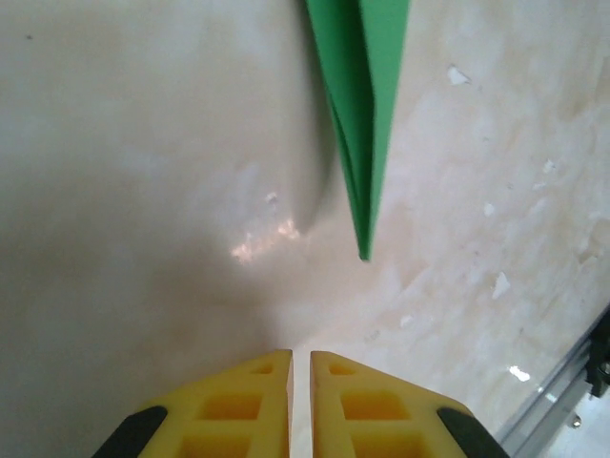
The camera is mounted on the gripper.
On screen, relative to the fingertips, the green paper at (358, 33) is higher.
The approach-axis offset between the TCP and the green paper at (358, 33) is 1.6 centimeters.
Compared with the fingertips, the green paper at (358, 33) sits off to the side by 1.1 centimeters right.
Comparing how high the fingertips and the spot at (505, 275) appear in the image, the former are lower.
